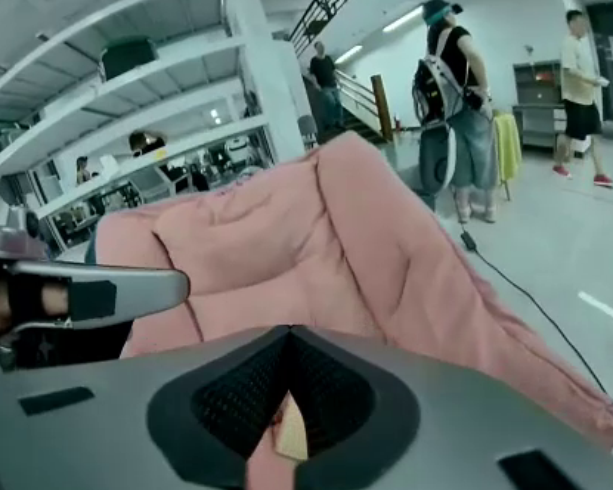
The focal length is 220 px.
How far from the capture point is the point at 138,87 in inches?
33.68

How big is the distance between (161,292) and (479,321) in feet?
1.265

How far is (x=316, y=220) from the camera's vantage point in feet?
1.520

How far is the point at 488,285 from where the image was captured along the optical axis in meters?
0.298

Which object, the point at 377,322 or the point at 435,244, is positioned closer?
the point at 435,244

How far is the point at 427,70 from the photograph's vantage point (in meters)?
1.014

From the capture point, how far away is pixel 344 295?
436 mm

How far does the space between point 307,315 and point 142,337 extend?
12.45 inches

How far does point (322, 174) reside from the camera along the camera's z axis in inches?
18.56

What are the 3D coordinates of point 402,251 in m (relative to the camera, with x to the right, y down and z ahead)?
(0.168, 0.013, 0.376)

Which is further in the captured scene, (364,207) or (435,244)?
(364,207)

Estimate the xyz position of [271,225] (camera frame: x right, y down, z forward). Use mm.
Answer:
(-70, -39, 434)

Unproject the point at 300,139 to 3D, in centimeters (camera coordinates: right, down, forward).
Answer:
(-4.0, -77.7, 153.2)

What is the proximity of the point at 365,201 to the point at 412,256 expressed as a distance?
13.4 cm

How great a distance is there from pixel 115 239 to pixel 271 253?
0.319m

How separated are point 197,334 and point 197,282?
101 millimetres

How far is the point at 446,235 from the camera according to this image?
0.355 metres

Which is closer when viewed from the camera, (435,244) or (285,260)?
(435,244)

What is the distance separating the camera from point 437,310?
322 millimetres

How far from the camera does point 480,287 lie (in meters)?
0.300

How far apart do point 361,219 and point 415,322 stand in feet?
0.683
